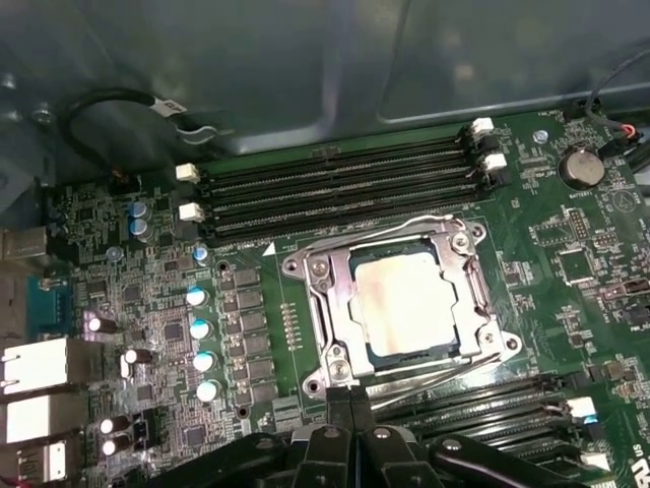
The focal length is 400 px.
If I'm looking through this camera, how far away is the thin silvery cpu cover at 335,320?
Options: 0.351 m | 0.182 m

0.182 m

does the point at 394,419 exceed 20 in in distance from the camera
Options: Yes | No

No

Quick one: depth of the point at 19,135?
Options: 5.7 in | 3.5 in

5.7 in

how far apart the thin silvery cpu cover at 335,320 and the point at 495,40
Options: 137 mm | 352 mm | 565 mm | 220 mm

137 mm

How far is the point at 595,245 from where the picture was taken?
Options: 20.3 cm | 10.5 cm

20.3 cm

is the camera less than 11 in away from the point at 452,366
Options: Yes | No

Yes

